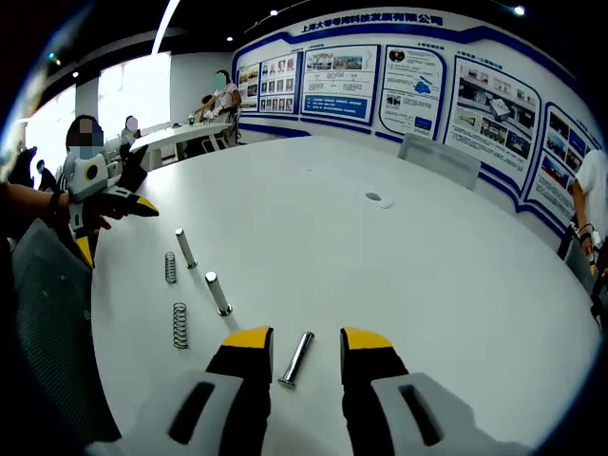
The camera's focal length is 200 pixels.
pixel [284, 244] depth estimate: 11.6 inches.
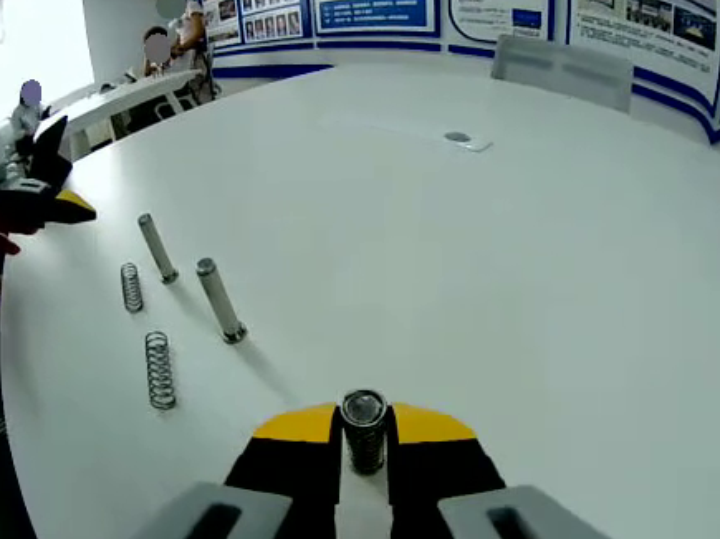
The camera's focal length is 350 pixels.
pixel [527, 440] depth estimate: 5.7 inches.
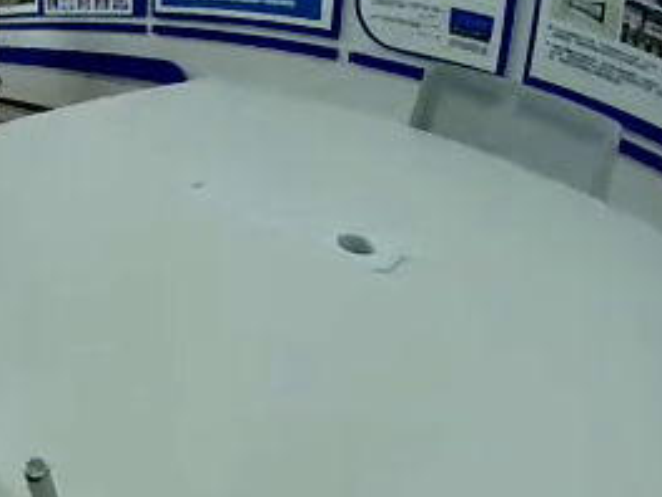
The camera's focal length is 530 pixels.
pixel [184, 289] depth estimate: 16.4 inches.
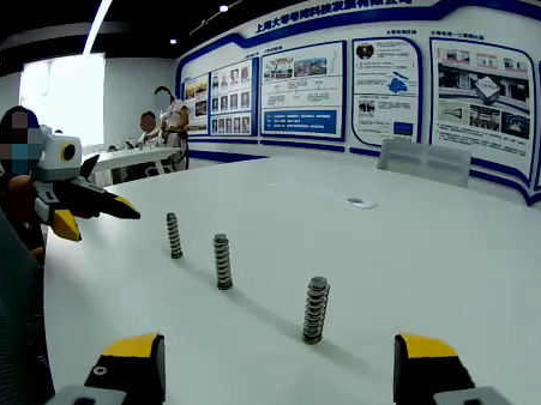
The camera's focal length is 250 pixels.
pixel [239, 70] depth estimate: 122.8 inches.
